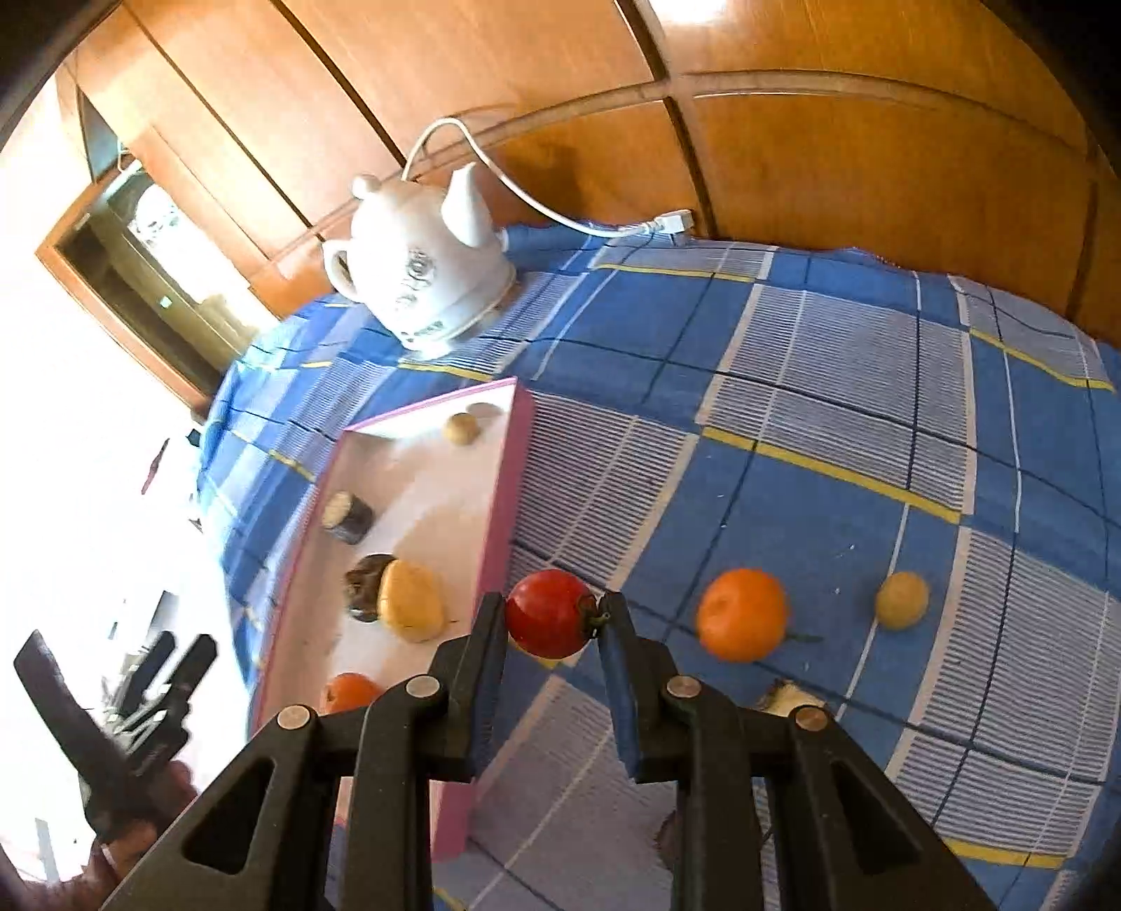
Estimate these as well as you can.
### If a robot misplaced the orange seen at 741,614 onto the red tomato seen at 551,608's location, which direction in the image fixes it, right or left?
right

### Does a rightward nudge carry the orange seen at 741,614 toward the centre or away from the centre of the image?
away from the centre

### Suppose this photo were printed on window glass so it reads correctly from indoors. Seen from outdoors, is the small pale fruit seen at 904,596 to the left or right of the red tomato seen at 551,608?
left

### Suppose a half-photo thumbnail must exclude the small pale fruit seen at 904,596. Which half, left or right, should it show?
left

